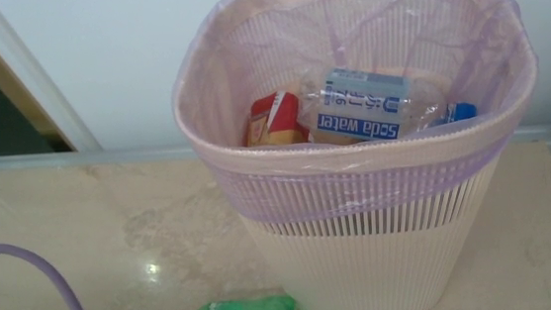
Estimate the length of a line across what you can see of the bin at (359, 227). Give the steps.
True span ~ 19.5 cm
Opposite edges: (193, 146), (504, 146)
Apparent span = 504 - 193 = 311 px
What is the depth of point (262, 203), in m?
0.281
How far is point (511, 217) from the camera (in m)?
0.522
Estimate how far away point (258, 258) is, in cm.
54.8
